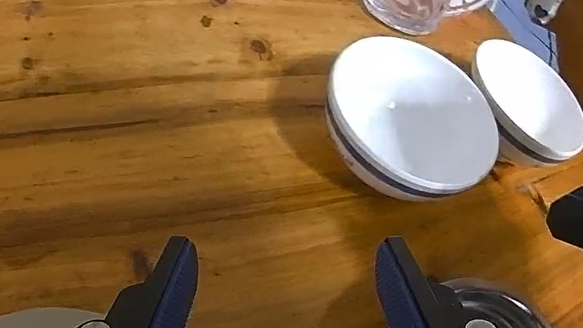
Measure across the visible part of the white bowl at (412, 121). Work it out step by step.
True size ≈ 10.6 cm
Edge pixels: (338, 57), (476, 183)
Size in pixels = √((476 − 338)² + (183 − 57)²) = 187 px
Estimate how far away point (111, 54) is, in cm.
28.8
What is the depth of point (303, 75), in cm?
32.0
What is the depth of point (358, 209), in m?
0.26
